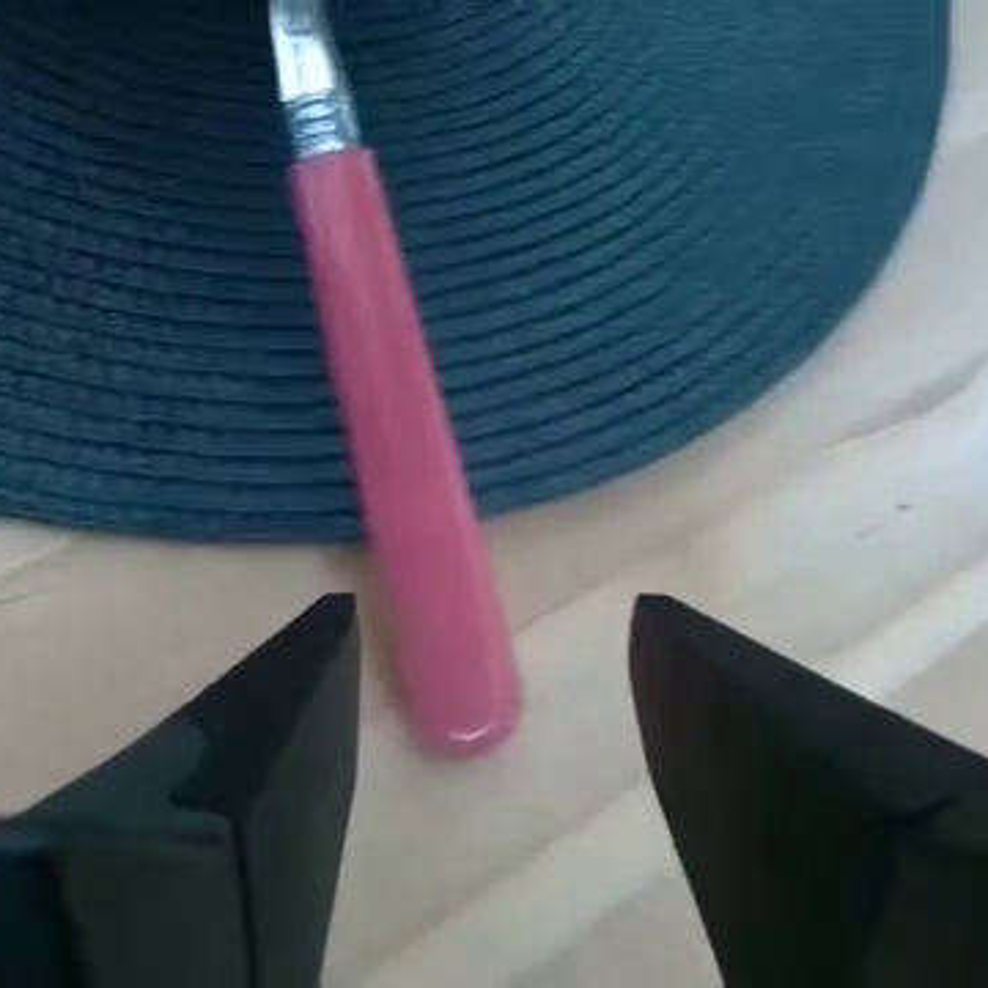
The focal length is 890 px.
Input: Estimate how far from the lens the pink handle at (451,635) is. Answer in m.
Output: About 0.133 metres
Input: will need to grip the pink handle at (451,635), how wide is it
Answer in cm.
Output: About 1.6 centimetres
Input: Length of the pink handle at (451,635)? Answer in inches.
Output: About 3.8 inches
